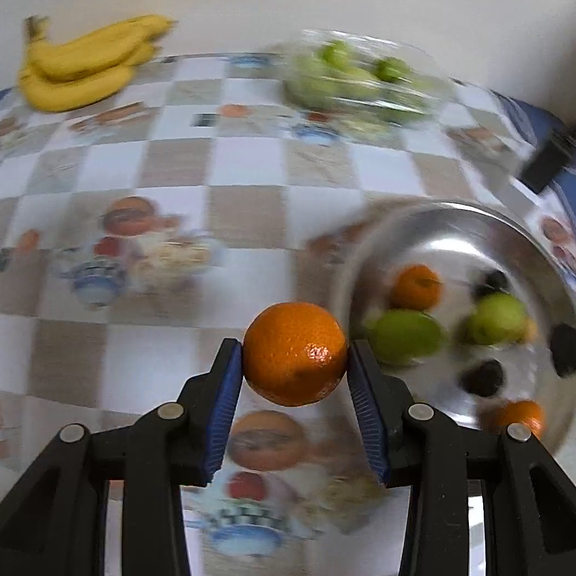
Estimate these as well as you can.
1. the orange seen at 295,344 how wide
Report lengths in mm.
37 millimeters.
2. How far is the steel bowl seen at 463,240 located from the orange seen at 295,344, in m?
0.22 meters.
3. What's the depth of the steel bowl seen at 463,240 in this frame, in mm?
268 millimeters.
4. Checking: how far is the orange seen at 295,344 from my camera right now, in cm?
11 centimeters.
